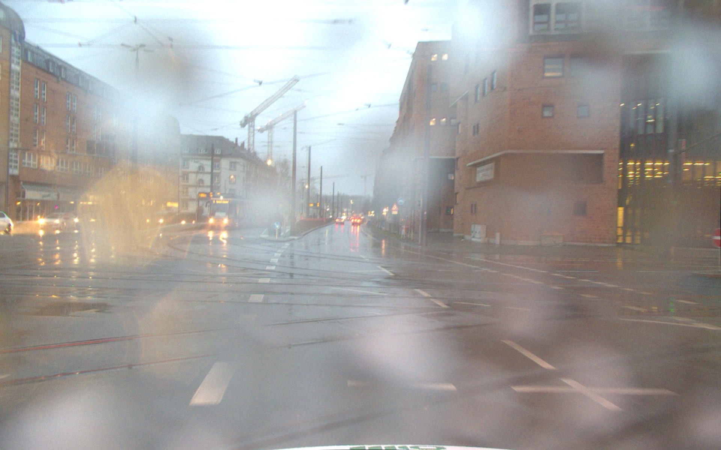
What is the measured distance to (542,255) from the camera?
43.5 m

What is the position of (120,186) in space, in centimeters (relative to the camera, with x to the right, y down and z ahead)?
(-1825, -246, 4501)

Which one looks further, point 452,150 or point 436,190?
point 436,190

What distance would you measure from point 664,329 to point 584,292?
453 cm

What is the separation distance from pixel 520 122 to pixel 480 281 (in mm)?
30284

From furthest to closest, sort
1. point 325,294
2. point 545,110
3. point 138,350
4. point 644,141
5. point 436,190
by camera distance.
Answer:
1. point 436,190
2. point 545,110
3. point 644,141
4. point 325,294
5. point 138,350

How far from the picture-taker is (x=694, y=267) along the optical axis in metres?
19.4

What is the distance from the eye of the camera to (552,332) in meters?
8.71

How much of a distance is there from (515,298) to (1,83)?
68432 millimetres

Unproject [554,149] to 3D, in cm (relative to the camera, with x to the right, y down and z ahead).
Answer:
(1347, -493, 4331)

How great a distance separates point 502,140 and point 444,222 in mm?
29086

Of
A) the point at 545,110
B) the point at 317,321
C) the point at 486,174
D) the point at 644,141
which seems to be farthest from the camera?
the point at 486,174

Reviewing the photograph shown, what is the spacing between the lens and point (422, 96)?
70.4 meters

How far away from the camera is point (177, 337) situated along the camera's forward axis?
7.89 m

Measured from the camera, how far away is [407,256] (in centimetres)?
5778

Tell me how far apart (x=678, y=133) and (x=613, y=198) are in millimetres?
5742

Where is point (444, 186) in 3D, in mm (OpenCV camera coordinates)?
(9495, -4042, 73435)

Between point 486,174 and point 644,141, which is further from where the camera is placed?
point 486,174

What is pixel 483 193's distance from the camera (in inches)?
1978

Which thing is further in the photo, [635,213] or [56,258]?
[635,213]

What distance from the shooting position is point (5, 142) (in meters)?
65.0

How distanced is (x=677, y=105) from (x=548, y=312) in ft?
93.9

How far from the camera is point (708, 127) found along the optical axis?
3949 centimetres
